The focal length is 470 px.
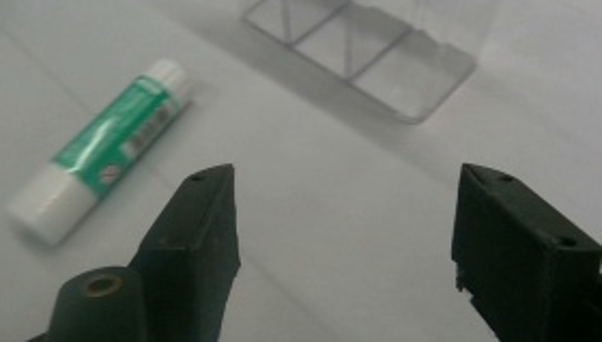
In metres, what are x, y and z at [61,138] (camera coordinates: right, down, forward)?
(-0.119, -0.016, 0.232)

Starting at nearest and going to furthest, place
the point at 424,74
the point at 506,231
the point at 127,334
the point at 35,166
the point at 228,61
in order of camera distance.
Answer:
the point at 127,334 < the point at 506,231 < the point at 424,74 < the point at 35,166 < the point at 228,61

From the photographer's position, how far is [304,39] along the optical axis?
0.24m

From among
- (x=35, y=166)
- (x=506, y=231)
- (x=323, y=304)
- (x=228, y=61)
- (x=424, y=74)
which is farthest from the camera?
(x=228, y=61)

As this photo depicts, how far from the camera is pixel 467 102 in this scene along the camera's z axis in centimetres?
22.9

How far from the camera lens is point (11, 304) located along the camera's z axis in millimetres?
187

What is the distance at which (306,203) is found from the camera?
0.20 metres

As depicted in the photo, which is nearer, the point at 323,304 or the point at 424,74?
the point at 323,304

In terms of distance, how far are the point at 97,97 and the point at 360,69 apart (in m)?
0.14

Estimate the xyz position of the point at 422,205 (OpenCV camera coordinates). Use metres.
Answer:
(0.052, 0.015, 0.199)

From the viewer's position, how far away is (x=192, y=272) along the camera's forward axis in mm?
71

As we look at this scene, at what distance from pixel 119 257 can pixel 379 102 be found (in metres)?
0.14

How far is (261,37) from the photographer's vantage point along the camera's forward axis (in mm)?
264

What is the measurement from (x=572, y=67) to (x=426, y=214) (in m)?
0.12

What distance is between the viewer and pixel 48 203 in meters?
0.18

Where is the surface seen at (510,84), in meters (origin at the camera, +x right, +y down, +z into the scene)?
(0.106, -0.043, 0.234)

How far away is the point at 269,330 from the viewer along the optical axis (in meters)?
0.17

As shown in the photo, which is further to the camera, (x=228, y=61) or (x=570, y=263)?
(x=228, y=61)

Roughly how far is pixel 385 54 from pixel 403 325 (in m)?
0.11

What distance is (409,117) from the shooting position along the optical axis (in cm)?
22.4

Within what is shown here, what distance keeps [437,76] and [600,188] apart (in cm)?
8.5

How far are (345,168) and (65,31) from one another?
19.1 centimetres

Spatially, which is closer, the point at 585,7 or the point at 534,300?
the point at 534,300
